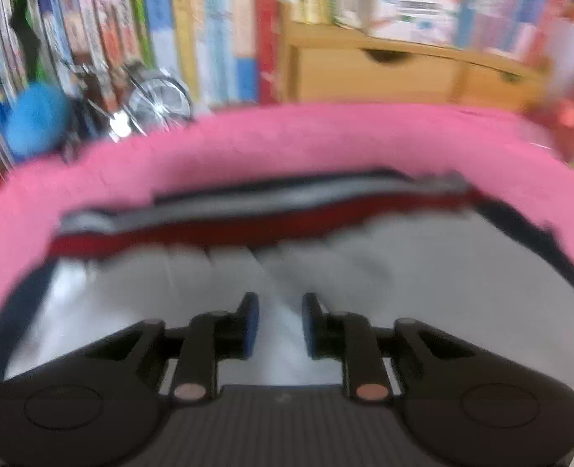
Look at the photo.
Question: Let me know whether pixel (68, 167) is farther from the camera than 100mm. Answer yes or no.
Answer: yes

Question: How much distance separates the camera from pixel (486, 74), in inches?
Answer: I'd say 12.9in.

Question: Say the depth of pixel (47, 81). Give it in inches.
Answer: Roughly 8.5in.

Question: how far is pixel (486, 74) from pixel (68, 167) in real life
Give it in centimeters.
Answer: ~53.7cm

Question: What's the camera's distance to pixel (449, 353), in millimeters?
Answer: I'd say 75mm.

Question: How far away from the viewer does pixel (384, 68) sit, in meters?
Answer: Somewhere near 0.306m.

